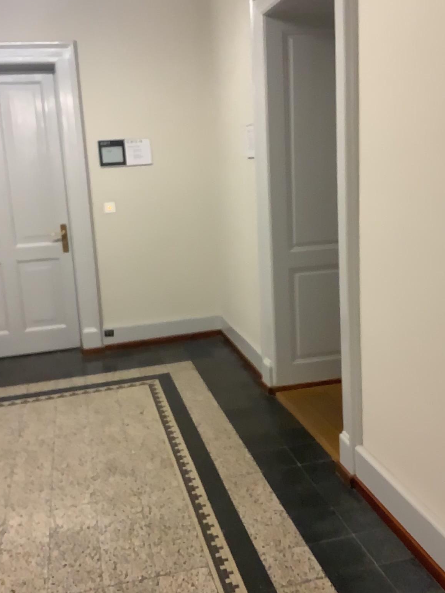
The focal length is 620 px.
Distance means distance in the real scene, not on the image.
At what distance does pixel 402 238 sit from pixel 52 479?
6.70 ft

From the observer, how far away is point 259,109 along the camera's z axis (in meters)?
3.64

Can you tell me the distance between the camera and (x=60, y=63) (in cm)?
470

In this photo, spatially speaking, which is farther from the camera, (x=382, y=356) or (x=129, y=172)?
(x=129, y=172)

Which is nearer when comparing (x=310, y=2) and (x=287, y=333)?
(x=310, y=2)

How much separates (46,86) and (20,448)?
2890 millimetres

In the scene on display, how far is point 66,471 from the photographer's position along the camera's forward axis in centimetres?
317

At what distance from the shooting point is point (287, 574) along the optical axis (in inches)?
91.6

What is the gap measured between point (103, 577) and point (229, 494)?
70 cm

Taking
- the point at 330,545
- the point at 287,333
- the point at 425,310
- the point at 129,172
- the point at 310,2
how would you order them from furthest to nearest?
1. the point at 129,172
2. the point at 287,333
3. the point at 310,2
4. the point at 330,545
5. the point at 425,310

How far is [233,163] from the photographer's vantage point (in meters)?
4.45

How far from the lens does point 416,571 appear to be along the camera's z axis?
2291mm

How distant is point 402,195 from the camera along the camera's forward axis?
2.27m

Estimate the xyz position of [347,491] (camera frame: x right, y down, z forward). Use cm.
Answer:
(57, 88, 285)

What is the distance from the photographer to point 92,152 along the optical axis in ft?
15.9

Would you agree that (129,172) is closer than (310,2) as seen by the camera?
No

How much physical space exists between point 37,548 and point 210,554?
711mm

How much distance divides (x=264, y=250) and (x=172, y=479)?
151 cm

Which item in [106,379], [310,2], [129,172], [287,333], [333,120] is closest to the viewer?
[310,2]

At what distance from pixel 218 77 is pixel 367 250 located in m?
2.54

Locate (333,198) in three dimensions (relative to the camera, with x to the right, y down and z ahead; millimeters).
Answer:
(693, -614, 3826)

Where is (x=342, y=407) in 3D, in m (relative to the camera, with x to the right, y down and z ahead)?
(0.57, 0.53, 2.97)

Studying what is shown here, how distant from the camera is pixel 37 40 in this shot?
4688 mm
